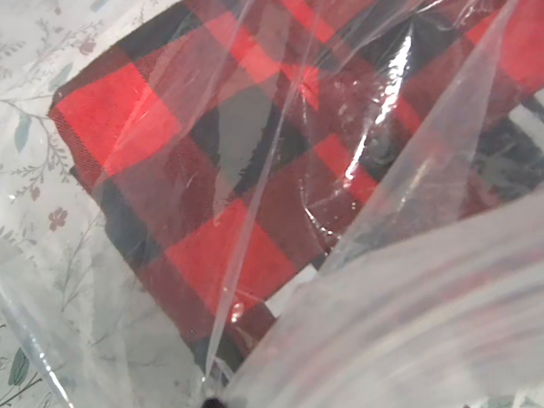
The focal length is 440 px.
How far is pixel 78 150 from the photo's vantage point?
0.21m

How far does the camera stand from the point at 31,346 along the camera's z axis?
283 mm

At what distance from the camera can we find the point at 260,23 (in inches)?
8.43

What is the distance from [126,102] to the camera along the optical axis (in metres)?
0.22

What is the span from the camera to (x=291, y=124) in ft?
0.66

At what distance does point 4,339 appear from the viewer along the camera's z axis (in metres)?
0.29

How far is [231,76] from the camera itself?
0.21 meters

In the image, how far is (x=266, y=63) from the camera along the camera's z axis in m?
0.21
